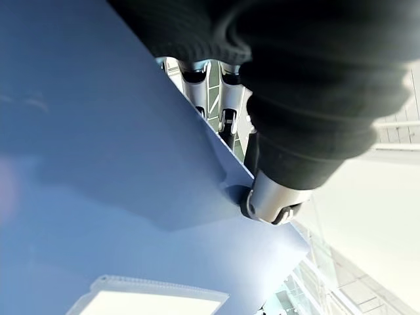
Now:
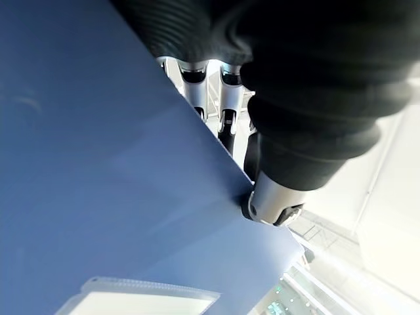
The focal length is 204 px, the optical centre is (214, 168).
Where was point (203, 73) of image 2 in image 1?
on the gripper
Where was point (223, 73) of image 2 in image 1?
on the gripper
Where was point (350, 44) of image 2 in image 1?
on the gripper
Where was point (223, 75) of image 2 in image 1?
on the gripper
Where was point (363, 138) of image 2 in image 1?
on the gripper
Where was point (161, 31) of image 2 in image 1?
on the gripper
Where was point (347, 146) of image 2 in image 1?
on the gripper
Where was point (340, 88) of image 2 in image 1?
on the gripper
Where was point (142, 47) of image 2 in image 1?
on the gripper
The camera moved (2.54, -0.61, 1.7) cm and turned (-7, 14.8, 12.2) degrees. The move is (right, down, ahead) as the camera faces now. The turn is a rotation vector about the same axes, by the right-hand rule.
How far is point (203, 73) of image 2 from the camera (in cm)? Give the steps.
Same point in image 1: it moves with the camera, so can't triangulate
Depth: about 13.3 cm
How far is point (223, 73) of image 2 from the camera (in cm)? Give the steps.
Same point in image 1: it moves with the camera, so can't triangulate
Depth: about 12.6 cm
